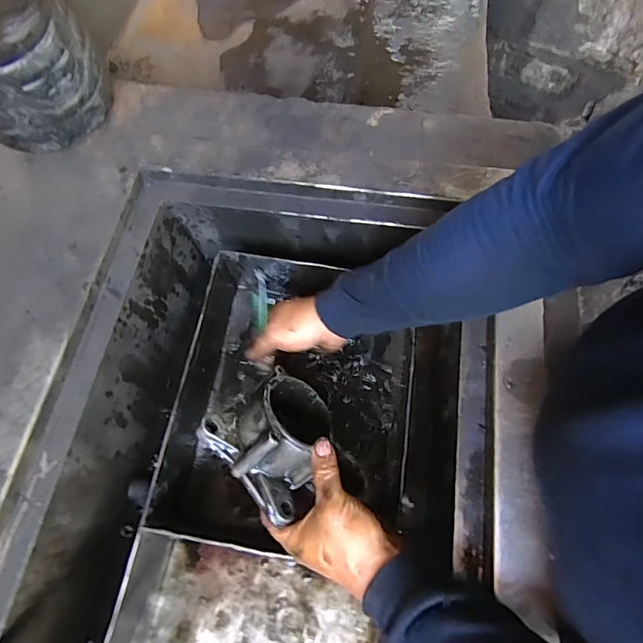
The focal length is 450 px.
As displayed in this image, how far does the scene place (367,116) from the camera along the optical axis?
541 mm

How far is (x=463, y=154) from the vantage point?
1.699ft

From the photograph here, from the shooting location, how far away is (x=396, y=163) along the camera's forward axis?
518 mm

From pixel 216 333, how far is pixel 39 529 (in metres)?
0.29

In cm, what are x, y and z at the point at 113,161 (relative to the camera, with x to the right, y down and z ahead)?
(-26.1, -20.3, 54.5)

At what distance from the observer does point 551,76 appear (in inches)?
53.25

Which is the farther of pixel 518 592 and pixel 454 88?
pixel 454 88

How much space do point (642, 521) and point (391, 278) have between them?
252 mm

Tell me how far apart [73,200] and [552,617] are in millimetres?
631

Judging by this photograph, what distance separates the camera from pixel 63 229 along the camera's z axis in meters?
0.52

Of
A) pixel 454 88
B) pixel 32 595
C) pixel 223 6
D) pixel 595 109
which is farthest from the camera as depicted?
pixel 595 109

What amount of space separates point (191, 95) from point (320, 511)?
51.6cm

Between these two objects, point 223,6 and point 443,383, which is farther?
point 223,6

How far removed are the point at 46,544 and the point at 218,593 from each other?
0.691ft

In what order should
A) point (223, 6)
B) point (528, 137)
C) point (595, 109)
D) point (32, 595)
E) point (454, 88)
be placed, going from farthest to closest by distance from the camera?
1. point (595, 109)
2. point (223, 6)
3. point (454, 88)
4. point (528, 137)
5. point (32, 595)

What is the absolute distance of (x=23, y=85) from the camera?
0.45 m

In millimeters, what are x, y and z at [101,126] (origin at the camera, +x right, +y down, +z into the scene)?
(-283, -254, 554)

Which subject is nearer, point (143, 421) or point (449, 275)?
point (449, 275)

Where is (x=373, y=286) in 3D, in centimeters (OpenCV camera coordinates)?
(5.2, -3.7, 44.3)

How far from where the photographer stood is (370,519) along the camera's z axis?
1.389ft

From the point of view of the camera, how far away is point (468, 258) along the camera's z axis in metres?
0.37

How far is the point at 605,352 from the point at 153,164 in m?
0.52

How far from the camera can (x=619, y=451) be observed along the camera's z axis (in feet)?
0.87
